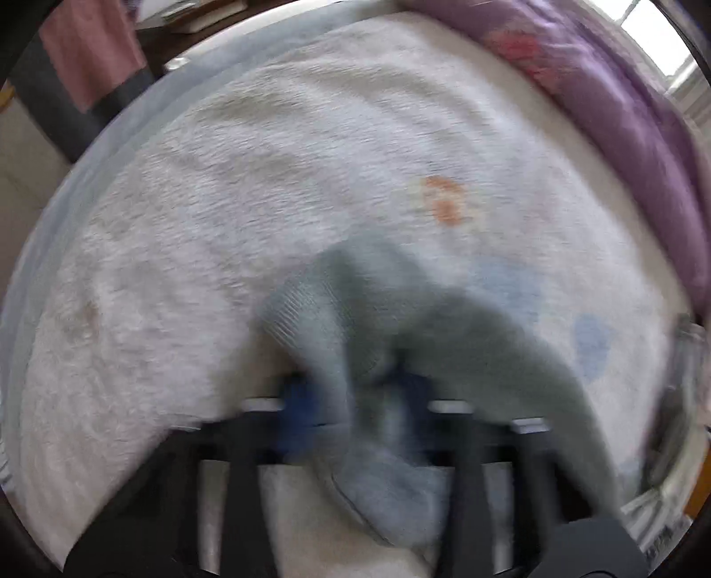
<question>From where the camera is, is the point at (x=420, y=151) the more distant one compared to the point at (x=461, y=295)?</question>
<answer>yes</answer>
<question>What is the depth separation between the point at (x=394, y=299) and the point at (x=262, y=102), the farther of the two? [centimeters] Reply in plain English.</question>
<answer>Relative to the camera, the point at (x=262, y=102) is deeper than the point at (x=394, y=299) by 2.5 centimetres.</answer>
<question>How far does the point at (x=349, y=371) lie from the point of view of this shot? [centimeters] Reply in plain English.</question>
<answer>The distance from the camera to the point at (x=349, y=371) is 11.4 centimetres.</answer>
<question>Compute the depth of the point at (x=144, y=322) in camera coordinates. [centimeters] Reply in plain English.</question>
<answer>The point at (x=144, y=322) sits 10.9 centimetres from the camera.</answer>
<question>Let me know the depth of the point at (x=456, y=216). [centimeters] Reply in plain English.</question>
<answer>The camera is separated from the point at (x=456, y=216) by 14.5 centimetres.</answer>
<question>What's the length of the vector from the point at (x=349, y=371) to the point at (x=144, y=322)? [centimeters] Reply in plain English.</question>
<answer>As the crow flies, the point at (x=349, y=371) to the point at (x=144, y=322) is 10.8 centimetres.</answer>
